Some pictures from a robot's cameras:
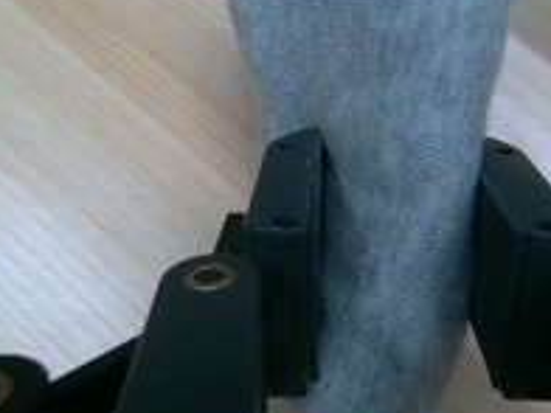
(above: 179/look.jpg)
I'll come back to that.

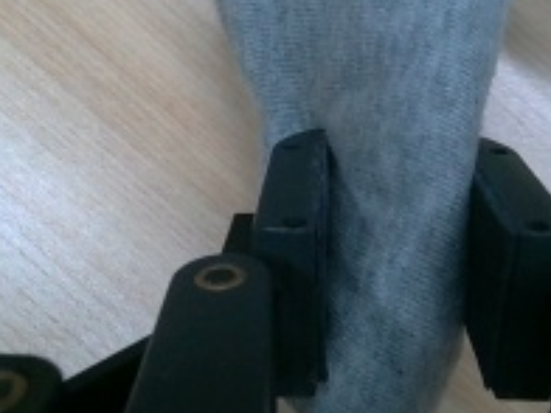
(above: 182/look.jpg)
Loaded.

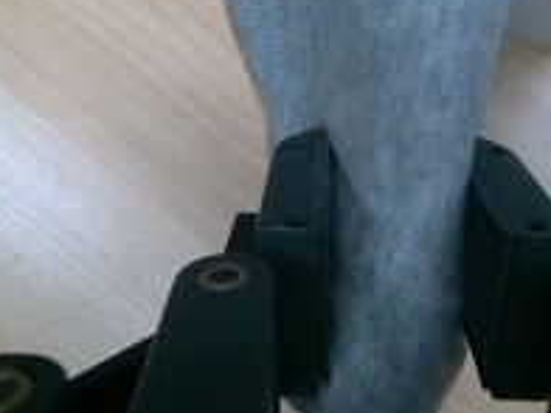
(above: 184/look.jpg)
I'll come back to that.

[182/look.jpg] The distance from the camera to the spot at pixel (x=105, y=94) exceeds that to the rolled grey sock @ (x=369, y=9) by 5.6 centimetres.
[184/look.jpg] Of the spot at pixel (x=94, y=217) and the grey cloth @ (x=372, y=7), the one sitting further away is the spot at pixel (x=94, y=217).
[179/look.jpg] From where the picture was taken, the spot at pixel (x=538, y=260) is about 6.9 centimetres away.
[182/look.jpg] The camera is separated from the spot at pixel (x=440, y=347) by 8.3 centimetres.
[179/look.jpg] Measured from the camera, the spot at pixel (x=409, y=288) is 8.2 centimetres away.
